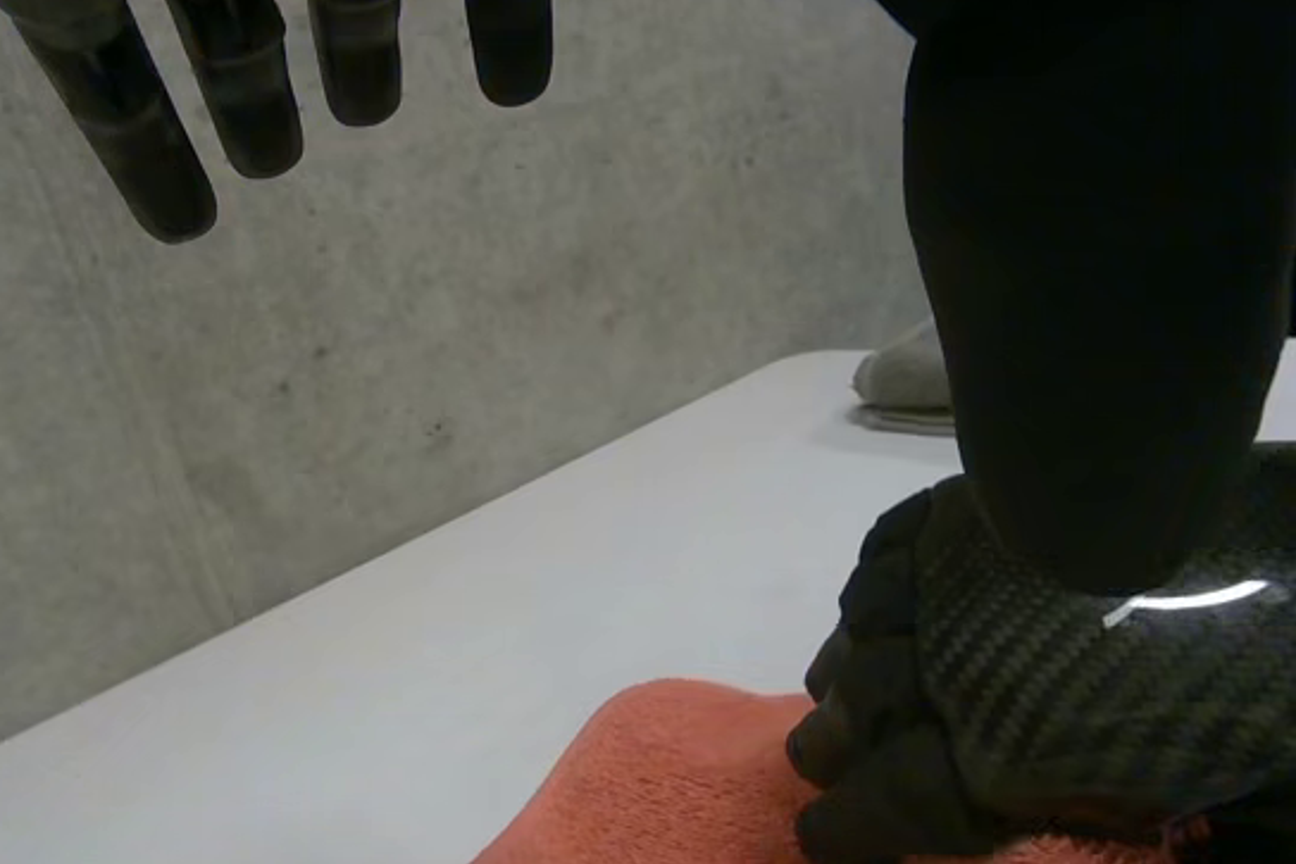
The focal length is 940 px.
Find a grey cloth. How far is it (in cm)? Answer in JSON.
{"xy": [899, 382], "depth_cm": 66.9}
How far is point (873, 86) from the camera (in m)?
1.068
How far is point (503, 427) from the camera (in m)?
0.813
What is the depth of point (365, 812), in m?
0.413
